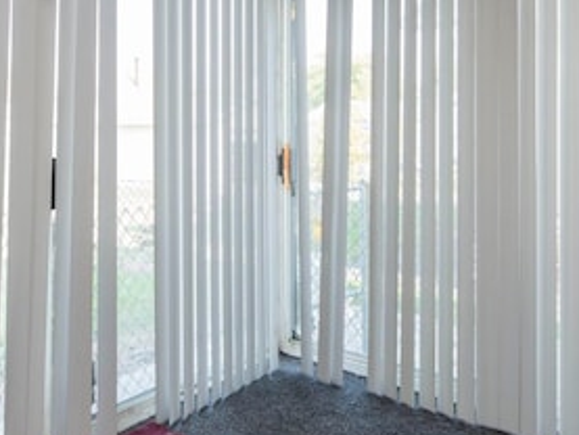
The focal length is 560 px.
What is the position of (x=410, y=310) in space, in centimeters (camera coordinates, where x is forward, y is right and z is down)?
(257, 54, 39)

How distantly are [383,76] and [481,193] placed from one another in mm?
672

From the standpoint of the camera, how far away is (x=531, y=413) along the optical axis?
7.67 feet

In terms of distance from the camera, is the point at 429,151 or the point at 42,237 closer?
the point at 42,237

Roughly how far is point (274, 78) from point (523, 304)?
1.55 m

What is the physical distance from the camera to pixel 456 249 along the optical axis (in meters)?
2.41

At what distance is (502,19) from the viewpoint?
7.13 feet

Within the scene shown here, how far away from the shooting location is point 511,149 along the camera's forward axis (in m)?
2.23

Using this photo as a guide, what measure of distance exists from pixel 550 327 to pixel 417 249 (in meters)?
0.59

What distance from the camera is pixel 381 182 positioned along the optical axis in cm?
257

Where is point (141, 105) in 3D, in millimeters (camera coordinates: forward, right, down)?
(2312, -618, -475)

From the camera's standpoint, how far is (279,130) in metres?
2.88

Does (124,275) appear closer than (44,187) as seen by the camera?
No

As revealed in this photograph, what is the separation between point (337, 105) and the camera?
2640 mm

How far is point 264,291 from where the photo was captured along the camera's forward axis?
2.89 m

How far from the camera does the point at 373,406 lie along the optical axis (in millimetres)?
2666

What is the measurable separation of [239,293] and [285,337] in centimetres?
58

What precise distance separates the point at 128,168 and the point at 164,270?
1.47 feet

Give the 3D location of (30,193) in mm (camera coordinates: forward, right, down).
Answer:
(1898, -864, -91)

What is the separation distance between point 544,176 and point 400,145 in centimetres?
61

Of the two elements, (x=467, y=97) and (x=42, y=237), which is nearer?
(x=42, y=237)
